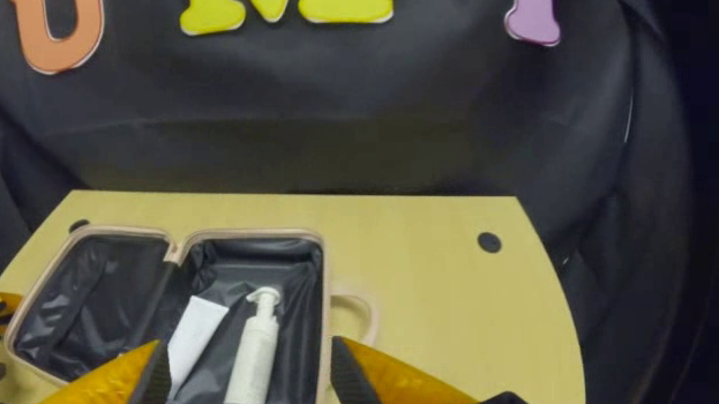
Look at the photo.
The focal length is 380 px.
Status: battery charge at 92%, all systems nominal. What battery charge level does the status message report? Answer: The reported battery charge is 92%.
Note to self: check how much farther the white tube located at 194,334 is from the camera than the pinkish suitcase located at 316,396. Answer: roughly 57 millimetres
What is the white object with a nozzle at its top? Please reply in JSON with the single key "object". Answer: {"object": "pump bottle"}
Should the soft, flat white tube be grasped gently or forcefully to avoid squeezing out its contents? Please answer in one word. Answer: Gently
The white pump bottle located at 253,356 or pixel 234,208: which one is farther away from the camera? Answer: pixel 234,208
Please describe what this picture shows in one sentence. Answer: An open case with a dark lining, holding two white toiletry containers, rests on a light wooden table in front of a black backdrop decorated with colourful shapes.
